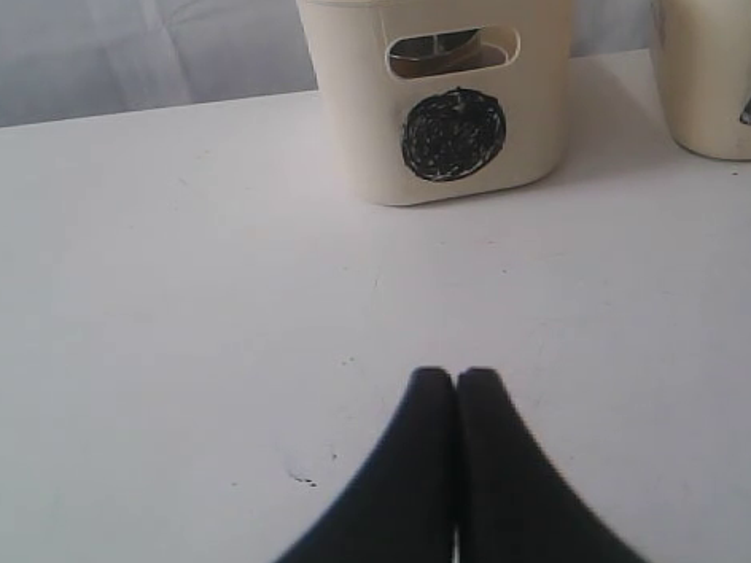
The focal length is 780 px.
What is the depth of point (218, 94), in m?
0.784
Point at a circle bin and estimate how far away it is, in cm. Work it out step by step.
Position in the image: (476, 128)
Opposite edges: (315, 69), (571, 33)
Apparent span = √((571 - 315)² + (69 - 33)²) = 259 px
True span ≈ 15.8 cm
Depth = focal length × true span / apparent span = 780 × 15.8 / 259 = 47.6 cm
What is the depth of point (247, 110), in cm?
69.1
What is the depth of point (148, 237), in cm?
52.6
